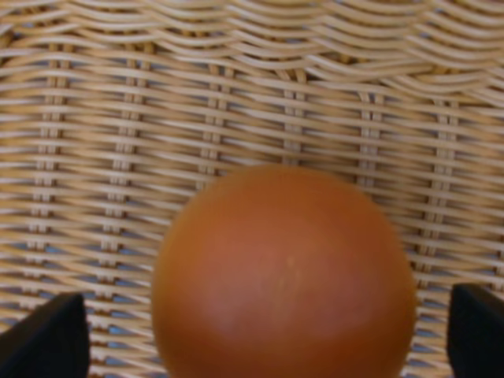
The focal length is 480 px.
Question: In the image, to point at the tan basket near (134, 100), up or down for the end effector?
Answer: Up.

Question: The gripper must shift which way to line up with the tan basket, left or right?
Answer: Left.

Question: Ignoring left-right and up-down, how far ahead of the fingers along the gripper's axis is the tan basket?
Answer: 6.1 cm.

